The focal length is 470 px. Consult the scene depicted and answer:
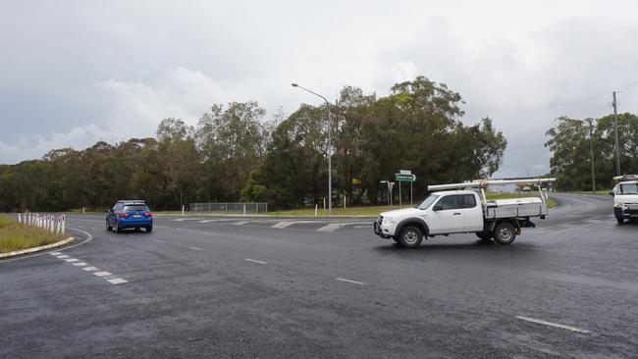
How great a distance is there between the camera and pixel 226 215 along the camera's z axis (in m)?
47.7

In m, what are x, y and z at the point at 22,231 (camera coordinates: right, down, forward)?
(-13.89, 2.46, 21.77)

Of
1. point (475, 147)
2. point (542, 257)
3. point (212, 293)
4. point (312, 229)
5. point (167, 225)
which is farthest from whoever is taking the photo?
point (475, 147)

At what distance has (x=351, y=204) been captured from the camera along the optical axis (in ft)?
192

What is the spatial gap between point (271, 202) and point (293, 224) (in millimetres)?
28540

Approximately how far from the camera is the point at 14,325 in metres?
6.32

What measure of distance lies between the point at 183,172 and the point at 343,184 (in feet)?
90.3

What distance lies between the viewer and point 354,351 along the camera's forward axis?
16.3 ft

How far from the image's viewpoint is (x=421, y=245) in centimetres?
1517

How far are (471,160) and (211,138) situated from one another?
121ft

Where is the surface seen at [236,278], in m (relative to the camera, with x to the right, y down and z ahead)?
(-1.74, 2.07, 9.75)

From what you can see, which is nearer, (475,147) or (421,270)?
(421,270)

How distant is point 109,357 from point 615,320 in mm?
6280

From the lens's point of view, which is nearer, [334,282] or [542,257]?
[334,282]

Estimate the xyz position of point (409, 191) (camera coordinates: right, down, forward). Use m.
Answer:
(11.75, 1.59, 60.19)

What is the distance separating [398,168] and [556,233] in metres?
38.3

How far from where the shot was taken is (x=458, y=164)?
60.8m

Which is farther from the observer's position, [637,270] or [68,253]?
[68,253]

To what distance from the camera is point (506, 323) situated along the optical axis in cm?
605

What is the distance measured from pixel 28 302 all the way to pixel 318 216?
97.4ft

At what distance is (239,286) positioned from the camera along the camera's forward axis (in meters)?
8.76

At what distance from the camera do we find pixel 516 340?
17.4ft

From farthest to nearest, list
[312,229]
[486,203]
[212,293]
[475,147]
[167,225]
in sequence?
[475,147] > [167,225] > [312,229] > [486,203] > [212,293]
